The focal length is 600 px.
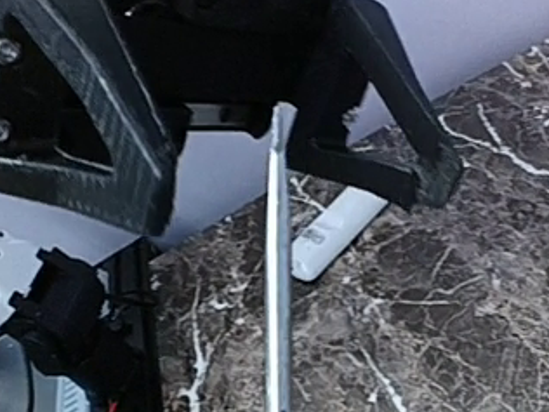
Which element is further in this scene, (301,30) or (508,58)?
(508,58)

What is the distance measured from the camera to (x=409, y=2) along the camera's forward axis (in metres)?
0.634

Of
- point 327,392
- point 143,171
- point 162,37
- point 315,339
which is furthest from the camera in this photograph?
point 315,339

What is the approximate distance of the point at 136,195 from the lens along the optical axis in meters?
0.106

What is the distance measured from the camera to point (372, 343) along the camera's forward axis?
44.6 cm

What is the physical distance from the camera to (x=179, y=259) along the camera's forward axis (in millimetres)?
651

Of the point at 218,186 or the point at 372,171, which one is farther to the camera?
the point at 218,186

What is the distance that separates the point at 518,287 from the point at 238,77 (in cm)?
31.1

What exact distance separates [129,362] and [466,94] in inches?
17.63

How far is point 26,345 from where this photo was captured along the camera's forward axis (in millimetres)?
446

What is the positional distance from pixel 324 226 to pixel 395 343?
14.3cm

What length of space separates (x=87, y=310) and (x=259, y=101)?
328 mm

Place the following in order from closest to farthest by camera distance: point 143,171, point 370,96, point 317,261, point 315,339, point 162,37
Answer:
1. point 143,171
2. point 162,37
3. point 315,339
4. point 317,261
5. point 370,96

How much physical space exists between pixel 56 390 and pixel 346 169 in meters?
0.509

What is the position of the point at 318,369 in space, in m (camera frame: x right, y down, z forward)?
(0.035, 0.127, 0.453)

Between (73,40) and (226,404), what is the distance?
1.328 ft

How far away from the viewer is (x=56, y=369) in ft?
1.535

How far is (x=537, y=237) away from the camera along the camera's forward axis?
0.443 meters

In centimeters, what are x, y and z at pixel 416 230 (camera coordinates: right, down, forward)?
(12.4, 2.0, 51.3)

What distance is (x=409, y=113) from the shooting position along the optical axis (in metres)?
0.165

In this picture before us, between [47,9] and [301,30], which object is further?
[301,30]

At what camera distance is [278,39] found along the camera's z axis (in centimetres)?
19.4

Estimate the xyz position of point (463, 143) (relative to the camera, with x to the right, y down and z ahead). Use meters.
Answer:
(0.186, -0.065, 0.571)
